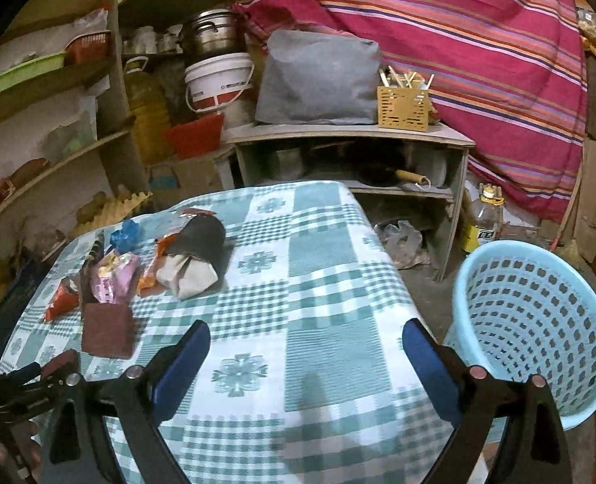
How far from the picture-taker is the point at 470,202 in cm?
89.9

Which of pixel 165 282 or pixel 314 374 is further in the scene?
pixel 165 282

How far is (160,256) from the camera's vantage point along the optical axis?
287mm

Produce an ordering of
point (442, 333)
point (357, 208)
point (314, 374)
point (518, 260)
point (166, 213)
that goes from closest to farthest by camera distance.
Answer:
point (314, 374) < point (518, 260) < point (357, 208) < point (166, 213) < point (442, 333)

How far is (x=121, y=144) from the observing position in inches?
27.83

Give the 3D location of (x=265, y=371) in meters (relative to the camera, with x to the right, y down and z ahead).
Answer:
(-0.027, 0.107, 0.185)

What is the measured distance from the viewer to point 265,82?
32.26 inches

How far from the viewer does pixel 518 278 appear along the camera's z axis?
24.8cm

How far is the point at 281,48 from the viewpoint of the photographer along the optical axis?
0.67m

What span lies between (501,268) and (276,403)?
31.9cm

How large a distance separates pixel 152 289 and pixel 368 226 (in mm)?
317

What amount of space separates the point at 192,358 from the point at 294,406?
111 millimetres

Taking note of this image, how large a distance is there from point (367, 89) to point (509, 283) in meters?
0.67

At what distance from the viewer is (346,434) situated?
0.13 meters

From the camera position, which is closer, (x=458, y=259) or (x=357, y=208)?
(x=357, y=208)

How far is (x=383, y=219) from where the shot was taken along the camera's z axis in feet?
3.14

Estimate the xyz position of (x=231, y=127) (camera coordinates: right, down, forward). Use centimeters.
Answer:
(-27.6, -47.8, 93.2)

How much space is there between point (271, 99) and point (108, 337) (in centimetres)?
93.1

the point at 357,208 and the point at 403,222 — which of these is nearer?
the point at 357,208

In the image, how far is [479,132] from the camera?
78.8 centimetres

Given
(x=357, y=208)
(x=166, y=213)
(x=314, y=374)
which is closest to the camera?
(x=314, y=374)

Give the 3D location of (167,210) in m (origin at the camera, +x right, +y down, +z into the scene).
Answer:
(-0.265, -0.066, 0.453)

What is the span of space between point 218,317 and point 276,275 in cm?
8.3
